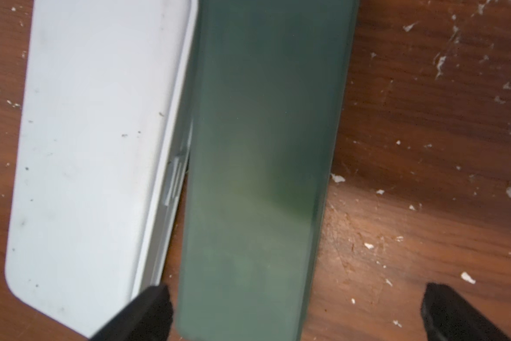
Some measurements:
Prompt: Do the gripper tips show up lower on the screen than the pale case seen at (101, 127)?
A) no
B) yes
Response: B)

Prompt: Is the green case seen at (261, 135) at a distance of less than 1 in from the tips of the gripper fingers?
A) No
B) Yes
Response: A)

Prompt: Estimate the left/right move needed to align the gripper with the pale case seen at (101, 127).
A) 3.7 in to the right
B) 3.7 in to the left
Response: B)

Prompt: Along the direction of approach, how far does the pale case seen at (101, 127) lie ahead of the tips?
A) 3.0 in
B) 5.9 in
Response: A)

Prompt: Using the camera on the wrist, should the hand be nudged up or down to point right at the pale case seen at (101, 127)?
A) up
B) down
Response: A)

